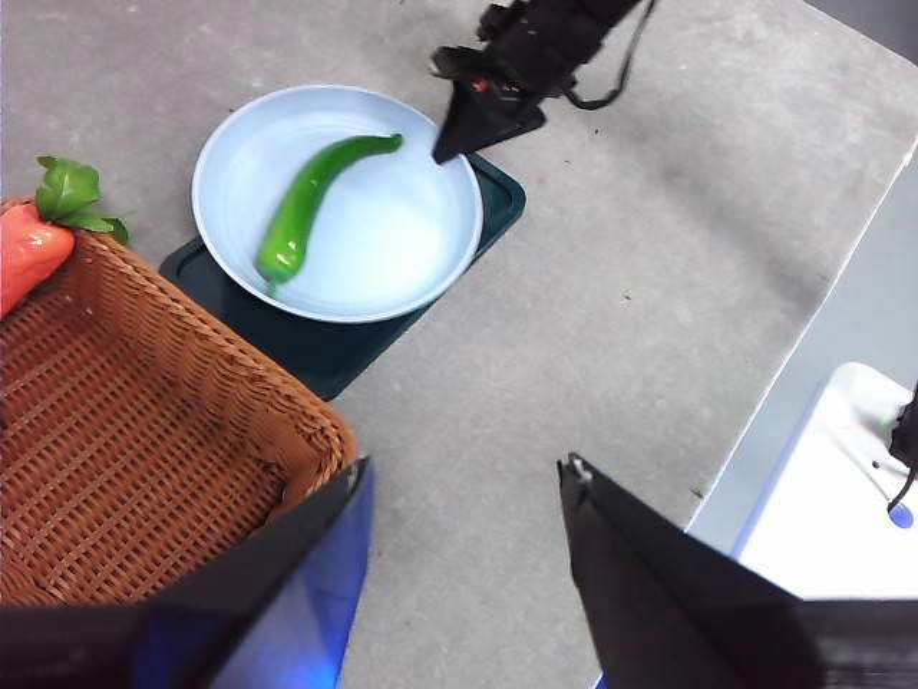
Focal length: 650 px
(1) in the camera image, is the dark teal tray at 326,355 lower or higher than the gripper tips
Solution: higher
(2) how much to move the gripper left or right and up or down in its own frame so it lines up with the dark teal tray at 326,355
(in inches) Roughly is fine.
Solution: left by 4, then down by 4
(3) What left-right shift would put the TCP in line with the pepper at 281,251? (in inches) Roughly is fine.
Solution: left by 5
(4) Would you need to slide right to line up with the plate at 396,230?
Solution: no
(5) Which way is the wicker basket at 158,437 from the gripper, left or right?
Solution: left
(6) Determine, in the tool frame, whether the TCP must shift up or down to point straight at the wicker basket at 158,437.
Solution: down
